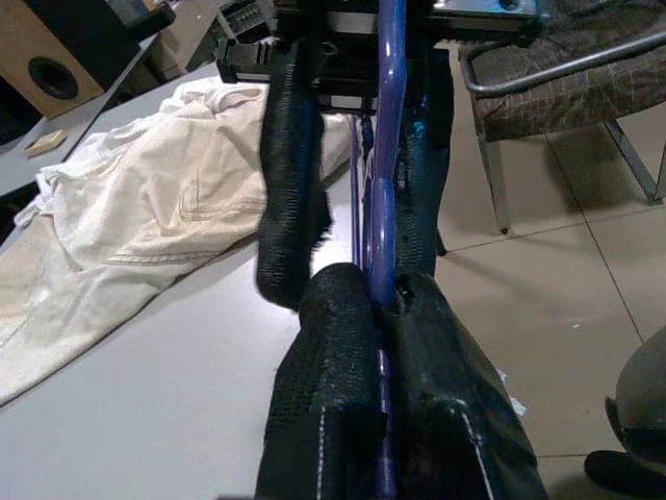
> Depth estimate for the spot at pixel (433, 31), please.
138 millimetres
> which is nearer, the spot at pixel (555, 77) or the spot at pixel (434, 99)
The spot at pixel (434, 99)
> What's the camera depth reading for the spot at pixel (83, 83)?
996 millimetres
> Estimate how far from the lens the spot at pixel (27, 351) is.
491 millimetres
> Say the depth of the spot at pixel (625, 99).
821 millimetres
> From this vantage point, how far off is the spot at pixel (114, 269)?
450 millimetres
